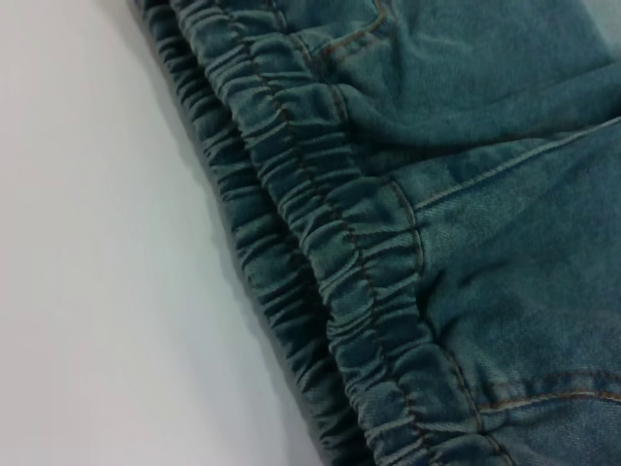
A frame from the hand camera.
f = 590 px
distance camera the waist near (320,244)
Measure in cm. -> I'd estimate 19.4 centimeters.
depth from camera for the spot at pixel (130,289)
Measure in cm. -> Its depth is about 18.3 centimeters.
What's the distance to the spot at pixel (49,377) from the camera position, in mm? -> 166 millimeters or so.
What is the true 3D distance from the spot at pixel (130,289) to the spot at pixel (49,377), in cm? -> approx 3.3 centimeters
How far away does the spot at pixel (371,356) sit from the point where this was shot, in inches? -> About 7.4 inches from the camera.
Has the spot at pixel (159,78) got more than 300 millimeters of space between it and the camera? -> no
